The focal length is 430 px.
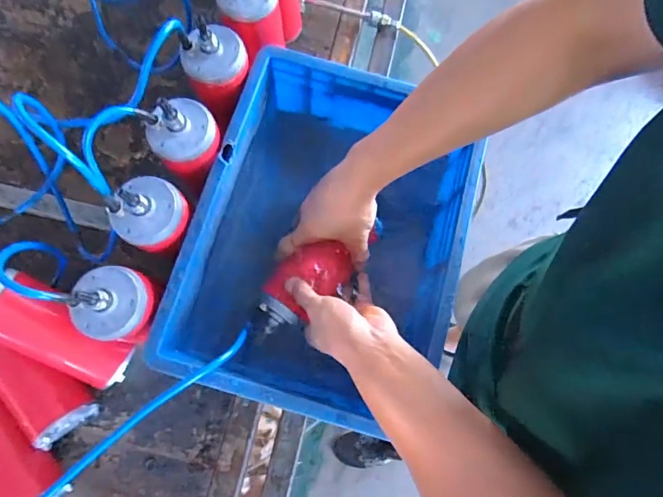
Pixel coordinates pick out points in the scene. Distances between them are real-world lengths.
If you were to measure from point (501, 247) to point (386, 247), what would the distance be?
987 millimetres

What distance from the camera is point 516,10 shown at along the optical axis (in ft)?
1.117

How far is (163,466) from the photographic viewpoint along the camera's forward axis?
0.539m

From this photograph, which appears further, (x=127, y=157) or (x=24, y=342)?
(x=127, y=157)

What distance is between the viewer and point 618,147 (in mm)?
1447

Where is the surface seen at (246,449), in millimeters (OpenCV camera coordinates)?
(-109, 257, 544)

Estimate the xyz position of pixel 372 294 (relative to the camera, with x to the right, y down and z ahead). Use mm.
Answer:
(51, 57, 528)

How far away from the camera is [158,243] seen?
1.500 feet

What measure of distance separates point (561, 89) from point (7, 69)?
2.588 feet

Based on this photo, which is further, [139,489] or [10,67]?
[10,67]

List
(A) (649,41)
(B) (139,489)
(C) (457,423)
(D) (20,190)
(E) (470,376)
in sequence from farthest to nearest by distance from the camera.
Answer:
(D) (20,190)
(B) (139,489)
(E) (470,376)
(C) (457,423)
(A) (649,41)

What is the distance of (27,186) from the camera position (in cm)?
62.7

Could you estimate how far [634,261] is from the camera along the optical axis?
0.246 metres

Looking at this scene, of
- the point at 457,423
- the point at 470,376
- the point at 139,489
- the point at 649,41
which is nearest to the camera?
the point at 649,41

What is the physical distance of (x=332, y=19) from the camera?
2.303 ft

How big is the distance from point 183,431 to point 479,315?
0.406 m

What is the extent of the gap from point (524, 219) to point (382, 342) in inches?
46.62

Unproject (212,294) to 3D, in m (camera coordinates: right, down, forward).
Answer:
(-0.152, 0.059, 0.542)

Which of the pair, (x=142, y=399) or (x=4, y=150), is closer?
(x=142, y=399)

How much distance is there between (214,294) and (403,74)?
131.5 centimetres

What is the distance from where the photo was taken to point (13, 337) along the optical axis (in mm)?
483

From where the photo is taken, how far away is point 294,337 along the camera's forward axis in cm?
50.3

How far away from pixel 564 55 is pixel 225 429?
0.547 meters
